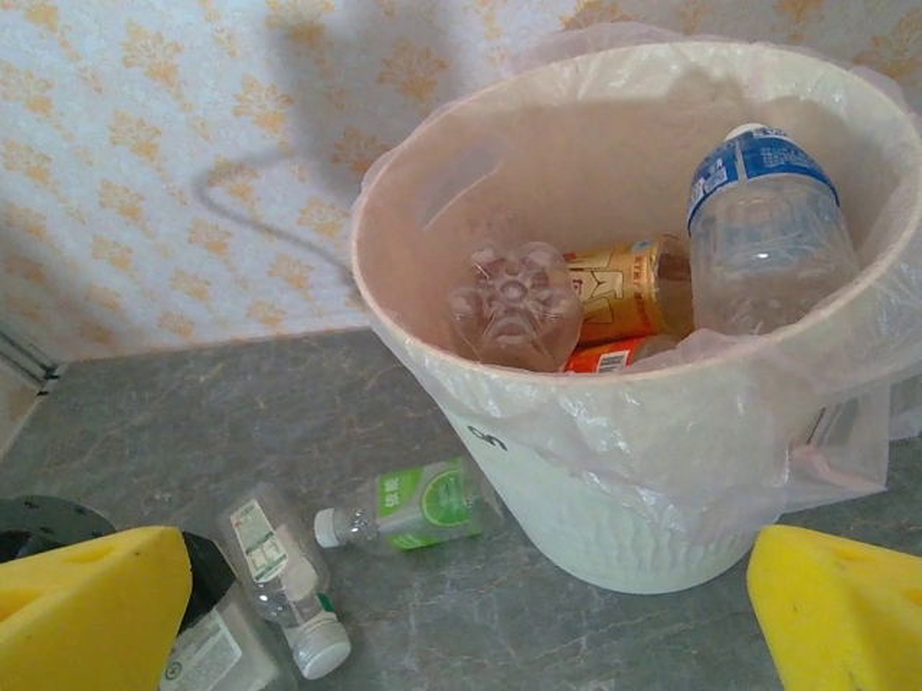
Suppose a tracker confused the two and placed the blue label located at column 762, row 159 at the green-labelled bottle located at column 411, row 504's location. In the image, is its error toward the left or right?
left
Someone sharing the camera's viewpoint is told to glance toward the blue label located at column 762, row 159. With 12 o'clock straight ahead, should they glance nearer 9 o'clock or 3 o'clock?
3 o'clock
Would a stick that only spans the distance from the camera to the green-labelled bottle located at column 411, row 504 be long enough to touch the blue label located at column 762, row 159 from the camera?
yes
